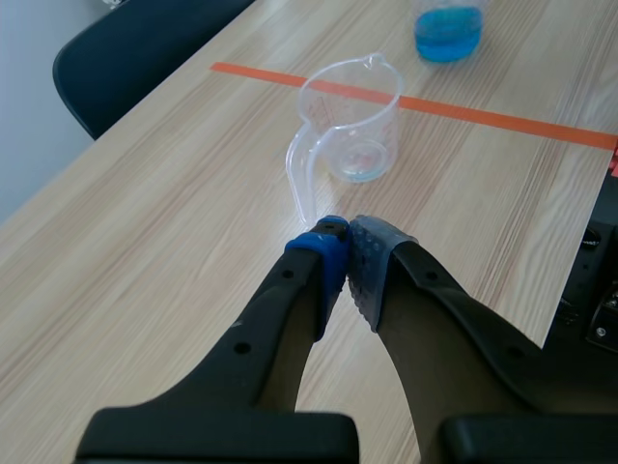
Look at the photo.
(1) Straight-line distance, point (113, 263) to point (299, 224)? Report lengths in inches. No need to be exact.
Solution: 8 inches
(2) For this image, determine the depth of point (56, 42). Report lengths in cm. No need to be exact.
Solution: 130 centimetres
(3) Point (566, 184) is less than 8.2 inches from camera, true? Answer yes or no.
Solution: No
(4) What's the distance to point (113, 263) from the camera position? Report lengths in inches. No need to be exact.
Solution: 16 inches
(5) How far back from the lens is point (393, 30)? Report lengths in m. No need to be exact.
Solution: 0.53 metres
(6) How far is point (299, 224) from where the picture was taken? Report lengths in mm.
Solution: 372 millimetres
